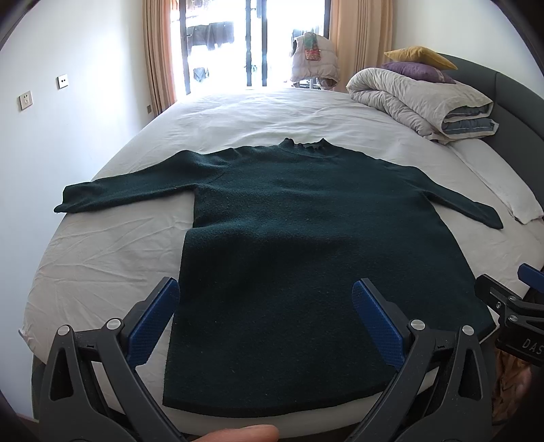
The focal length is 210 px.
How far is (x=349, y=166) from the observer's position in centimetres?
51.0

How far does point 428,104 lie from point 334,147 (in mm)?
762

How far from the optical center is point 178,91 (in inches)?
81.98

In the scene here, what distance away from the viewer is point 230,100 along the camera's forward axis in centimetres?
100.0

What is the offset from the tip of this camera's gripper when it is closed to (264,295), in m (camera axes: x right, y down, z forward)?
(-0.004, 0.059, 0.128)

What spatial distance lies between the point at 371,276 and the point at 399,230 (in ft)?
0.427

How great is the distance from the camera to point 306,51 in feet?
5.407

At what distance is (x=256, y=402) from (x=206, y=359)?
0.246ft

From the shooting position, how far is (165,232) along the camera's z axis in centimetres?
33.3

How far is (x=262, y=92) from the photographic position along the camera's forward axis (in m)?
1.176

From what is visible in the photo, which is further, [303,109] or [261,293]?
[303,109]

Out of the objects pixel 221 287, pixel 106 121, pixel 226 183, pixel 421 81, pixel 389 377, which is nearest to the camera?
pixel 389 377

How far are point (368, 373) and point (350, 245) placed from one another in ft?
0.635

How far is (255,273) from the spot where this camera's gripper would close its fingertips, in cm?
15.5

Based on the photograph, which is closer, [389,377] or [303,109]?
[389,377]

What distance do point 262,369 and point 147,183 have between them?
0.457 metres

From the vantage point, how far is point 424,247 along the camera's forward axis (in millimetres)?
302

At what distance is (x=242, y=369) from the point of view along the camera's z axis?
0.623ft

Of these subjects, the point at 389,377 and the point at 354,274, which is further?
the point at 354,274

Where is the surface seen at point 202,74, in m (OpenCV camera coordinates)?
(-0.863, -1.922, 2.150)

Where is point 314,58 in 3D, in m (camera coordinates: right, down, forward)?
(0.490, -1.747, 1.702)

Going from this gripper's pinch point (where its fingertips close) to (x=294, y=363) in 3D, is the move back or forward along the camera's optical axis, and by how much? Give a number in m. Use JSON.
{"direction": "forward", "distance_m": 0.064}

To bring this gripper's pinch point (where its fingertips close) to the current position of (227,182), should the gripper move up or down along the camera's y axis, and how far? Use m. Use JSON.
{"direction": "up", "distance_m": 0.121}

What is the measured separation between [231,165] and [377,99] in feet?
4.101

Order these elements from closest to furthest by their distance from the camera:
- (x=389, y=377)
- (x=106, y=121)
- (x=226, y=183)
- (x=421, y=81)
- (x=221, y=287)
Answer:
(x=389, y=377)
(x=221, y=287)
(x=226, y=183)
(x=421, y=81)
(x=106, y=121)

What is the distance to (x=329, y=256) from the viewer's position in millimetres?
296

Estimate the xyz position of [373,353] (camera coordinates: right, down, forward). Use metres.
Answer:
(0.124, 0.155, 0.190)
